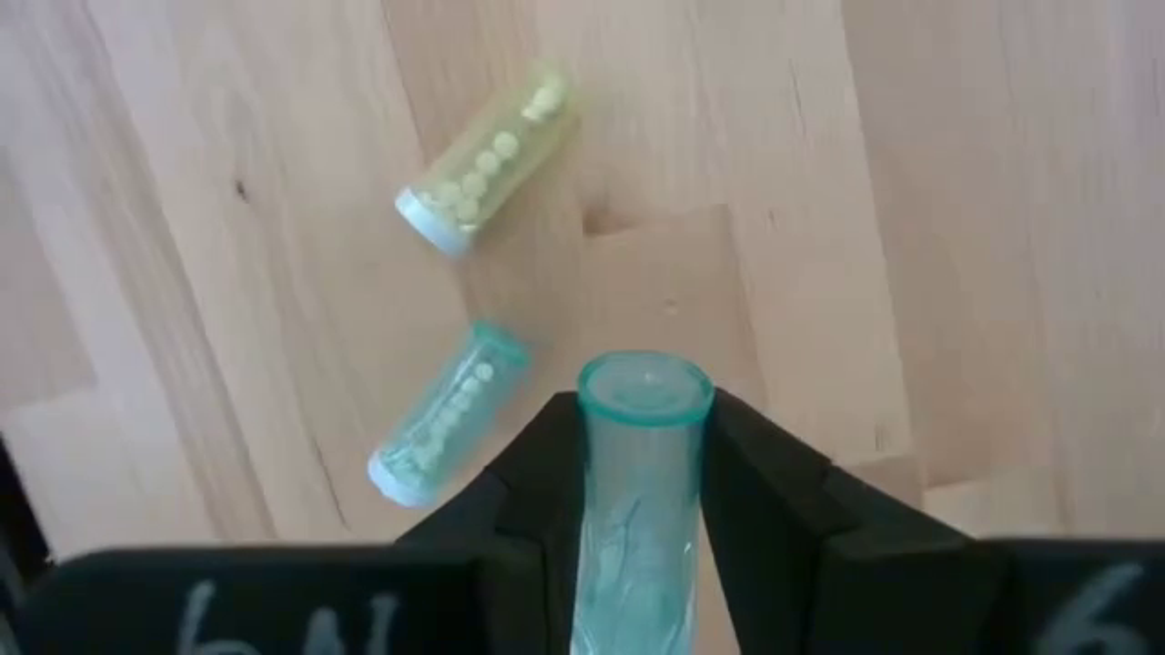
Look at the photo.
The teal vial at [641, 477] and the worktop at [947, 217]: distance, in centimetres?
approximately 16.1 centimeters
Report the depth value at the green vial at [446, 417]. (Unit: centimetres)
approximately 21.4 centimeters
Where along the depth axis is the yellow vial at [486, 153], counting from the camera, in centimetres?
approximately 19.5 centimeters
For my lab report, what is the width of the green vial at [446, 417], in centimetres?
approximately 2.5 centimeters
